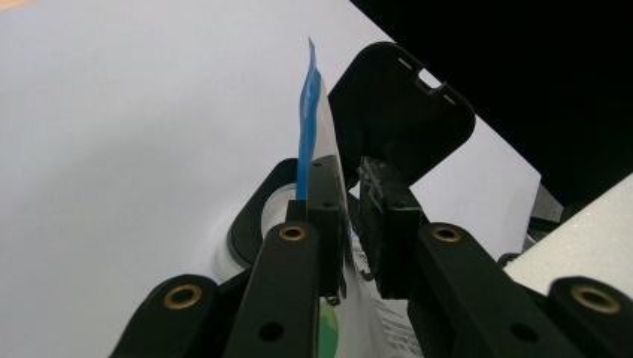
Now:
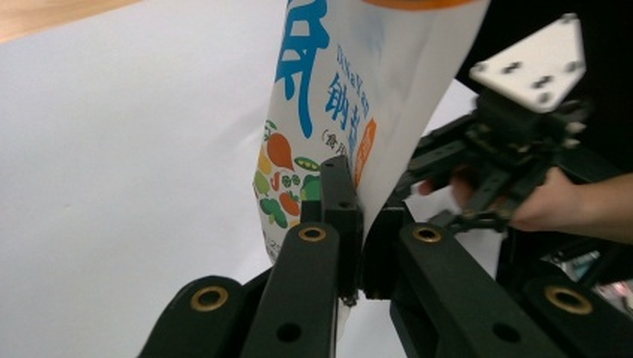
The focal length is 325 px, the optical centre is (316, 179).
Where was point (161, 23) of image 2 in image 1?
[83, 30]
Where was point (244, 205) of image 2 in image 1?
hidden
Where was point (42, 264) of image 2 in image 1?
out of view
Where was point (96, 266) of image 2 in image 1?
out of view
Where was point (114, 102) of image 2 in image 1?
out of view
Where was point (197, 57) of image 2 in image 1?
[127, 86]
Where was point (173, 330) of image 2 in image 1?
on the gripper
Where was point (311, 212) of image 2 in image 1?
on the gripper
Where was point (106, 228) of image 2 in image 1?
out of view
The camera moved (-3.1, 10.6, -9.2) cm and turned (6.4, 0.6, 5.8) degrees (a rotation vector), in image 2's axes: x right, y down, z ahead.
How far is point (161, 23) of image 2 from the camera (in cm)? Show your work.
Same point in image 1: (83, 30)
Lens distortion: small
With the camera's turn undone = (83, 30) rotated by (-6.4, -0.6, -5.8) degrees = (75, 94)
Shift in x = 75 − 161 = -86 px
Pixels from centre = 75 − 316 = -241 px
Depth = (focal length × move right − pixels from centre × move ahead) / shift = (325 × (-3.1) − (-241) × (-9.2)) / (-86) = (-1007.5 − 2217.2) / (-86) = -3224.7 / (-86) = 37.5 cm
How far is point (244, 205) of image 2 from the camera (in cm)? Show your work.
Same point in image 1: hidden, so can't triangulate
Depth ≈ 28.2 cm
